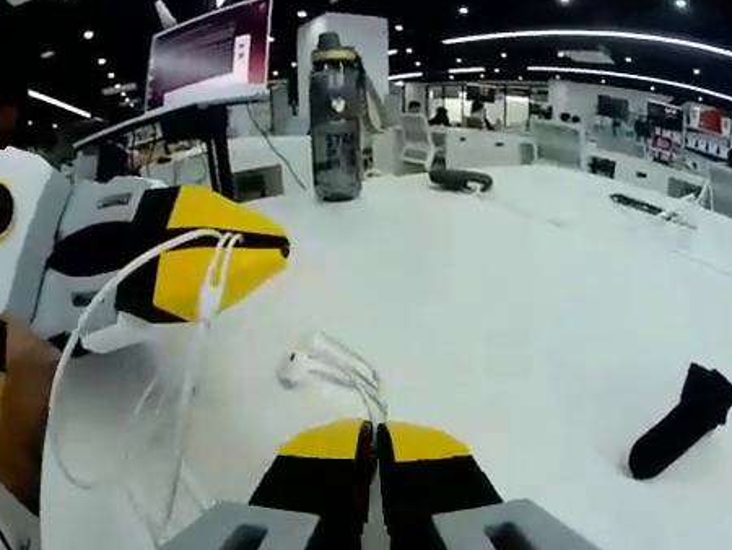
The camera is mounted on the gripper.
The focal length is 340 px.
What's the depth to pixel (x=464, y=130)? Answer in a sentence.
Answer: The camera is separated from pixel (x=464, y=130) by 2.82 metres.
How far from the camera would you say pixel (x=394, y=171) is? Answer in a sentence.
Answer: As far as I can tell, pixel (x=394, y=171) is 3.50 metres from the camera.
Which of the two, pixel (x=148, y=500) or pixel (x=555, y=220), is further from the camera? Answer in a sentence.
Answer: Comparing how far pixel (x=148, y=500) and pixel (x=555, y=220) are from the camera, the farther is pixel (x=555, y=220).
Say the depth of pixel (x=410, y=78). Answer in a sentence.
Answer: From the lens, pixel (x=410, y=78) is about 5.05 metres away.
